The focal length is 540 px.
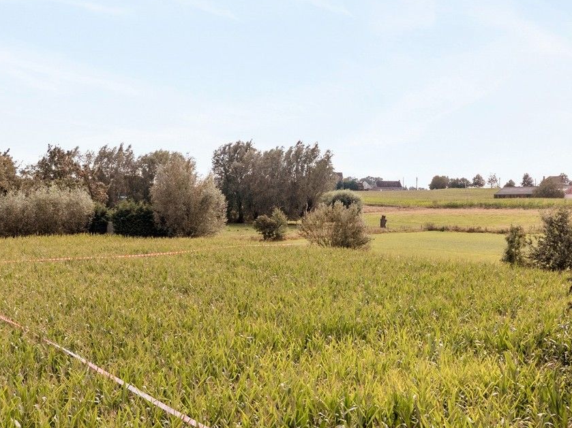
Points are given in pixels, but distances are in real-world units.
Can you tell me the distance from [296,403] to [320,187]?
139 feet

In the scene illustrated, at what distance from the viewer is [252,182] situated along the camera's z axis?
46.9 m

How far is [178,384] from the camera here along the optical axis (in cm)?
433

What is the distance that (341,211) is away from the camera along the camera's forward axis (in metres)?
19.8

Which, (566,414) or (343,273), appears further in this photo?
(343,273)

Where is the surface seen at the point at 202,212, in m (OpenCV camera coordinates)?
(-4.13, -0.07, 28.20)

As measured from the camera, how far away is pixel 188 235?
2801 centimetres

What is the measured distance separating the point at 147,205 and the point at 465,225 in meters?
17.3

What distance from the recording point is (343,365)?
4.57 meters

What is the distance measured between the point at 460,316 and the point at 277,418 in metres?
3.73

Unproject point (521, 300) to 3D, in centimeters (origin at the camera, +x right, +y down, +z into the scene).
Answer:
(341, 126, 752)

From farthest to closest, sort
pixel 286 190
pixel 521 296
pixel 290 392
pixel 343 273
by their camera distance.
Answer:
pixel 286 190, pixel 343 273, pixel 521 296, pixel 290 392

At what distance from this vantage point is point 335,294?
27.5 ft

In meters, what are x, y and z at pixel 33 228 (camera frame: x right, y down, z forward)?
(-11.64, 0.66, 27.07)

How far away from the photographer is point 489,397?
3781 millimetres

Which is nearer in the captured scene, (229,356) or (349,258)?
(229,356)

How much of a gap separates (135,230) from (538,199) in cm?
3520

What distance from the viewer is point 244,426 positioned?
3.44 m

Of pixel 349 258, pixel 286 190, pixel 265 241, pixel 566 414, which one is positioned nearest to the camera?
pixel 566 414

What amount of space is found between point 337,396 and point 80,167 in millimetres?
42964

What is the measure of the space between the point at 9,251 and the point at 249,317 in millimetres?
12762

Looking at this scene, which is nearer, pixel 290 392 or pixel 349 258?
pixel 290 392

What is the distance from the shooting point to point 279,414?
3.54m
